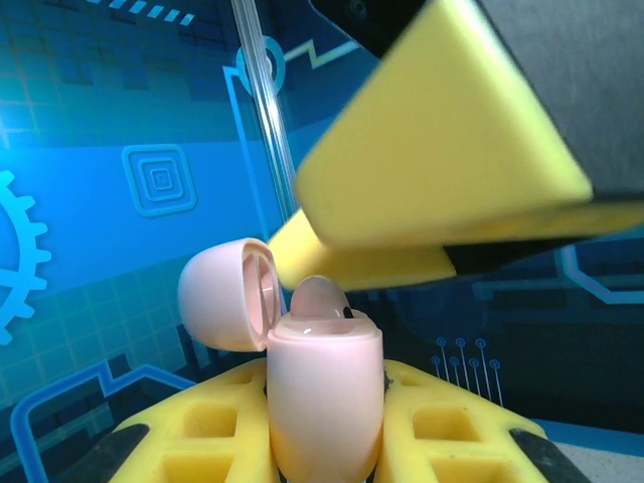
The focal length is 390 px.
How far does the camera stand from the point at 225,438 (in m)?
0.07

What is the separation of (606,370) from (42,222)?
837mm

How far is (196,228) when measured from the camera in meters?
0.69

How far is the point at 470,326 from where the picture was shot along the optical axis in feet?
2.31

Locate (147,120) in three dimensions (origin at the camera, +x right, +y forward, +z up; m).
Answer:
(-0.286, 0.638, 0.198)

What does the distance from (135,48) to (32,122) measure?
21.5 cm

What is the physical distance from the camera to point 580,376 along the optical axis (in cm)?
61.8

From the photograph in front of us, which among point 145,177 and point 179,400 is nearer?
point 179,400

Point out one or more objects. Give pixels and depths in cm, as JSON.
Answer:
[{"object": "earbud", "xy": [320, 297], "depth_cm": 8.0}]

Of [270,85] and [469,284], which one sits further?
[270,85]

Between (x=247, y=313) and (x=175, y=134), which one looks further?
(x=175, y=134)

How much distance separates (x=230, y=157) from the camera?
0.77 metres

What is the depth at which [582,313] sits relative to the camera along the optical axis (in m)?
0.60

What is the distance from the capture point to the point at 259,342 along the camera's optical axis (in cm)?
7.2

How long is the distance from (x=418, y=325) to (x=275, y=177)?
42.6 centimetres

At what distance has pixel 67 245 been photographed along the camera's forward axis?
1.727 feet

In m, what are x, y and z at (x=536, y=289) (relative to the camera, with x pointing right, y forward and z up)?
(0.346, 0.627, -0.078)

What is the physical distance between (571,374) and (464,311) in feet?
0.62
